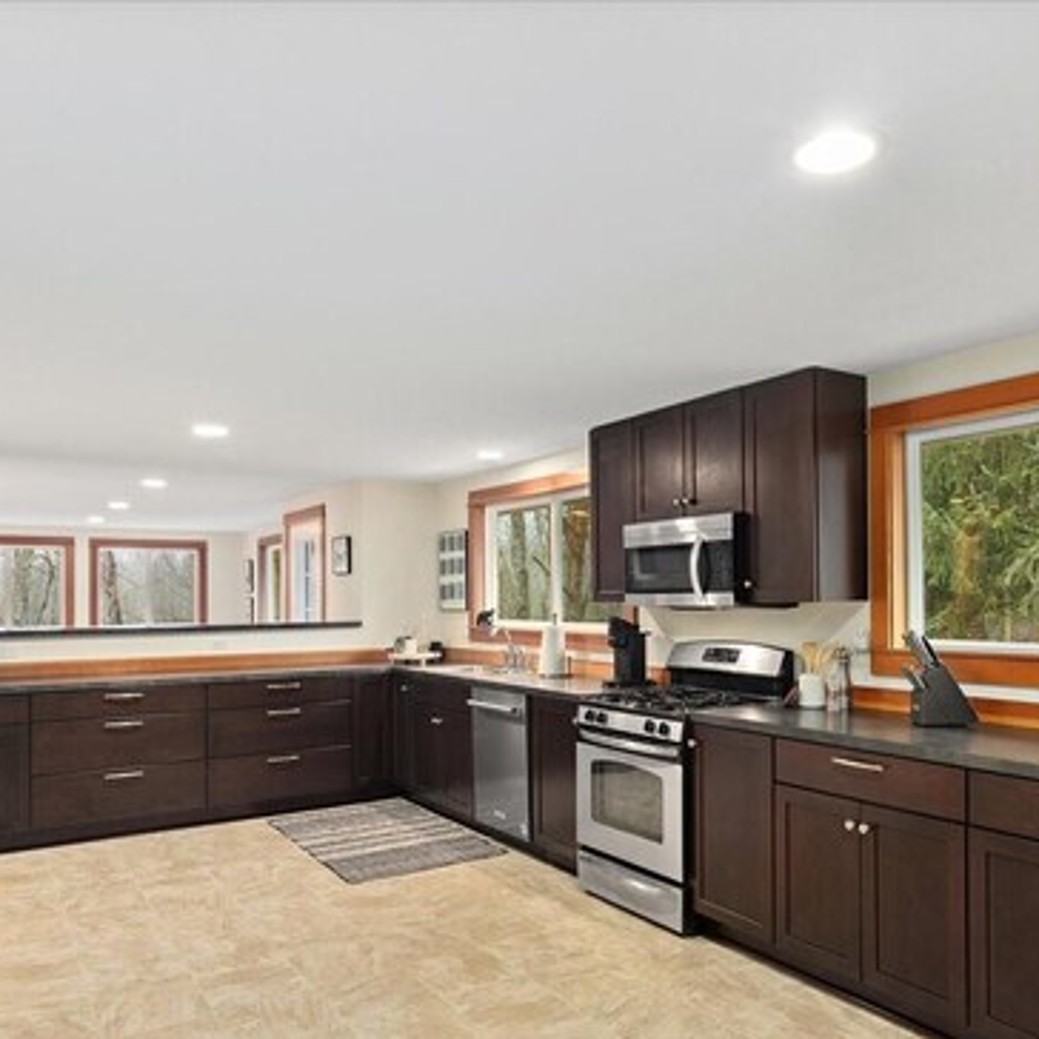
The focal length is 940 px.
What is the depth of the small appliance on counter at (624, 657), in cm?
481.6
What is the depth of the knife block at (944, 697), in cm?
323.2
